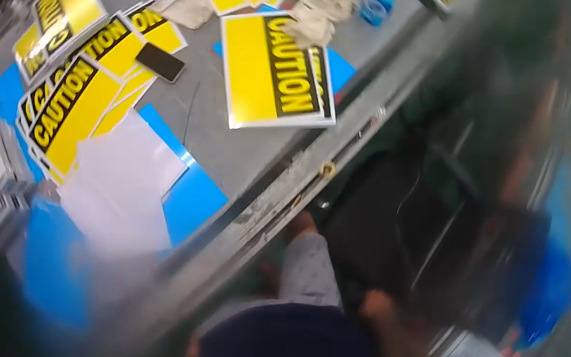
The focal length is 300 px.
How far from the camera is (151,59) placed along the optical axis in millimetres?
748

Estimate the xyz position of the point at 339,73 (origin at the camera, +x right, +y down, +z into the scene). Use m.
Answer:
(0.156, -0.296, 0.807)

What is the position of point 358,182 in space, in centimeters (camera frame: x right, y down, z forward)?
(27.3, 1.8, 110.9)

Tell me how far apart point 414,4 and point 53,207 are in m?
1.38

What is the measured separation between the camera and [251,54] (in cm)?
76.8

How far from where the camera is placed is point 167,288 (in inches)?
26.10

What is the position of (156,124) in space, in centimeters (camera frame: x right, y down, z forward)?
(-35.3, -14.1, 75.6)

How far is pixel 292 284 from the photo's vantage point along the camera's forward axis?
2.376ft

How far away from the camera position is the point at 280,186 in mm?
778

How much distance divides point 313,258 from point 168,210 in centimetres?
38.7

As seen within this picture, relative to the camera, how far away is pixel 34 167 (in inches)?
27.30

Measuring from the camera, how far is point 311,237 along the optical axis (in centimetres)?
83.1

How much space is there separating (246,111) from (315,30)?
30.5 cm

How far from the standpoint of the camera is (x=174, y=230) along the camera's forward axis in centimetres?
72.0

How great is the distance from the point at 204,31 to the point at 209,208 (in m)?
0.52

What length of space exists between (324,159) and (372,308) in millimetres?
413

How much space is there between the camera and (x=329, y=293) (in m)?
0.65

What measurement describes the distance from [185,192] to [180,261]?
0.18 metres
